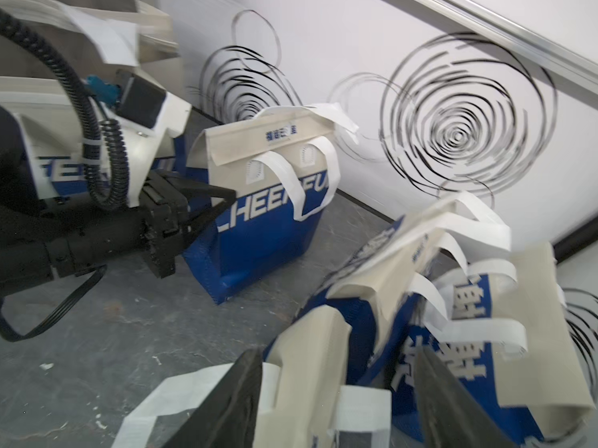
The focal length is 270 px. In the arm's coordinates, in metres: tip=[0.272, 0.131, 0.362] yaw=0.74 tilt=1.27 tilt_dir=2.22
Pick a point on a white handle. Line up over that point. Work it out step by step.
White handle: pixel (270, 157)
Where the gripper would land: (289, 422)
Error right in the picture ≈ -0.057 m
Error up in the picture ≈ 0.220 m
Picture right, in the arm's axes = (cos(yaw), sin(yaw)) = (cos(0.74), sin(0.74)) = (0.738, 0.674)
Picture up, in the arm's axes = (-sin(yaw), cos(yaw)) = (-0.674, 0.738)
Move = error right × picture right + error up × picture up = -0.057 × (0.738, 0.674) + 0.220 × (-0.674, 0.738) = (-0.190, 0.124) m
Target = tip + move = (0.272, 0.131) + (-0.190, 0.124) = (0.082, 0.255) m
Length of the move = √((-0.190)² + 0.124²) = 0.227 m
Already lined up (within 0.02 m)? 0.227 ≥ 0.02, so no
